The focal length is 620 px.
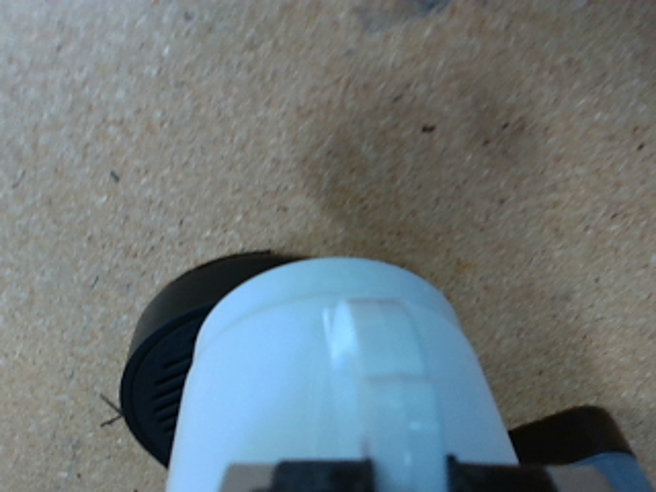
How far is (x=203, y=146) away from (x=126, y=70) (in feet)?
0.121

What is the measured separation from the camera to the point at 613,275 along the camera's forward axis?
28.7cm

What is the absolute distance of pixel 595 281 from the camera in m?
0.288

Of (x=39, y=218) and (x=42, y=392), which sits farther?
(x=42, y=392)

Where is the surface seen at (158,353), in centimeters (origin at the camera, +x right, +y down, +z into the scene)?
(-7.2, 4.3, 25.1)

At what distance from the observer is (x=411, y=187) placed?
252 mm

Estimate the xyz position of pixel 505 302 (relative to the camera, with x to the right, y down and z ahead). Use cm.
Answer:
(7.7, 2.7, 29.0)

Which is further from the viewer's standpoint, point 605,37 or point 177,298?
point 177,298

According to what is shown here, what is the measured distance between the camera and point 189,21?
0.690 ft

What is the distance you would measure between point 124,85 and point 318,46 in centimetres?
6.9

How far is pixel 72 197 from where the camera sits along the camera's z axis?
243mm

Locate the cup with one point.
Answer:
(339, 390)

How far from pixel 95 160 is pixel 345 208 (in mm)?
97

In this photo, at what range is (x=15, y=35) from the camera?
0.208 meters

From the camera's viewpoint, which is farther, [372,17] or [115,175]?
[115,175]

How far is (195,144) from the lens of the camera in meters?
0.235

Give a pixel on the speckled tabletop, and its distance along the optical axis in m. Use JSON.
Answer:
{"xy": [247, 124], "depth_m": 0.232}

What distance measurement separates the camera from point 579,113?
0.790ft

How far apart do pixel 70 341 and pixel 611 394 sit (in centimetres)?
27.0
